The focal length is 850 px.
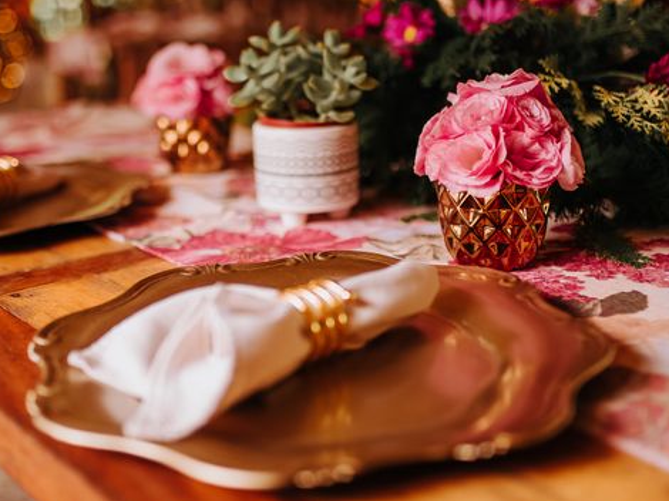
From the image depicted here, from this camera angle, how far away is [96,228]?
39.0 inches

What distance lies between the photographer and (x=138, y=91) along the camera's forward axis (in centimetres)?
122

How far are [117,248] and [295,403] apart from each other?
0.48 meters

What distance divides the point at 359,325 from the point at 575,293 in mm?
272

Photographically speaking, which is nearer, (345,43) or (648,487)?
(648,487)

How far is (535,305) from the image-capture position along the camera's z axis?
2.01 feet

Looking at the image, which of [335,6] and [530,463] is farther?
[335,6]

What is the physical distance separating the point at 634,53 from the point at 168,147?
650 millimetres

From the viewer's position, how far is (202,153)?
1241 mm

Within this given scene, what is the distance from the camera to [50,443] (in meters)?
0.48

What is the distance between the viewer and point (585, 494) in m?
0.43

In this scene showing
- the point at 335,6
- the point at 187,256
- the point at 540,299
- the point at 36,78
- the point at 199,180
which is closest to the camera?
the point at 540,299

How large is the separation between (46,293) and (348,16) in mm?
4536

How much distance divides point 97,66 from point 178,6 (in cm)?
158

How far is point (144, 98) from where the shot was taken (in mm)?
1210

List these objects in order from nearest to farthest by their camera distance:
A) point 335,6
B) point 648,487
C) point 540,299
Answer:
point 648,487, point 540,299, point 335,6

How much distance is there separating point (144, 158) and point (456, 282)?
84 centimetres

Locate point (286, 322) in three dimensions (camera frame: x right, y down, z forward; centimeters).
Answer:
(-3, 4, 48)

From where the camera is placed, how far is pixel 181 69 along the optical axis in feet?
3.97

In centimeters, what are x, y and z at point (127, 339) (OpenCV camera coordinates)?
(-12, 5, 49)

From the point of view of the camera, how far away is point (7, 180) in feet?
3.22

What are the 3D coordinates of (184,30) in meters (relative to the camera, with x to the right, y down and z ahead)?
(-0.69, -1.02, 3.90)

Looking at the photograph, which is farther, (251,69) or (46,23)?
(46,23)
